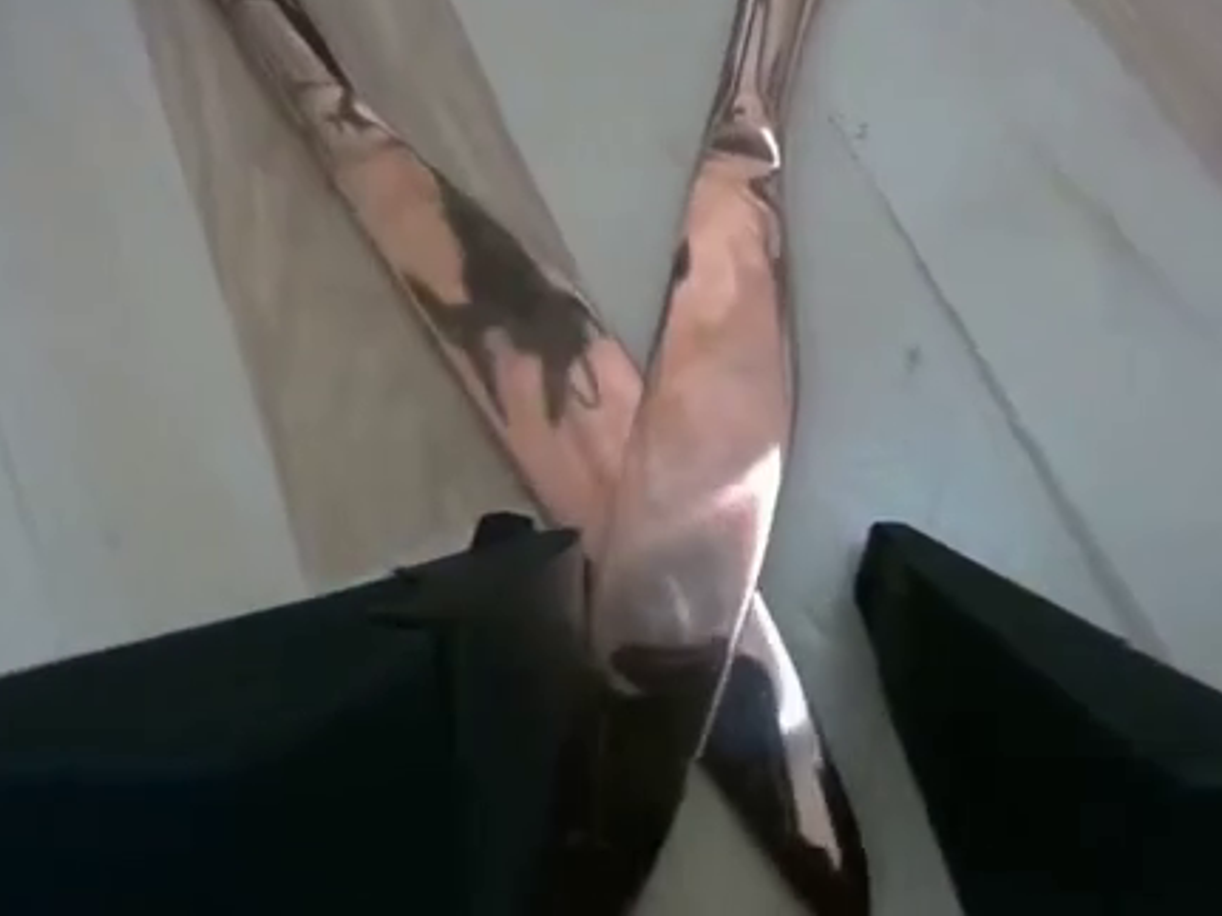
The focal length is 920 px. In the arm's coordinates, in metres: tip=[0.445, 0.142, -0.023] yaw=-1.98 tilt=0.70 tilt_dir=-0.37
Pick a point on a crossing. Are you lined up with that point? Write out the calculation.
Crossing: pixel (673, 509)
Going straight down, the gripper lands at: (738, 566)
Error right in the picture ~ -0.008 m
Error up in the picture ~ 0.003 m
Picture right, in the arm's axes = (cos(yaw), sin(yaw)) = (cos(-1.98), sin(-1.98)) = (-0.398, -0.917)
Picture up, in the arm's axes = (-sin(yaw), cos(yaw)) = (0.917, -0.398)
Move = error right * picture right + error up * picture up = -0.008 * (-0.398, -0.917) + 0.003 * (0.917, -0.398) = (0.006, 0.006) m
Goal = tip + move = (0.445, 0.142) + (0.006, 0.006) = (0.451, 0.148) m
Distance to move = sqrt(0.006**2 + 0.006**2) = 0.008 m
Lined up (within 0.02 m)? 0.008 < 0.02, so yes
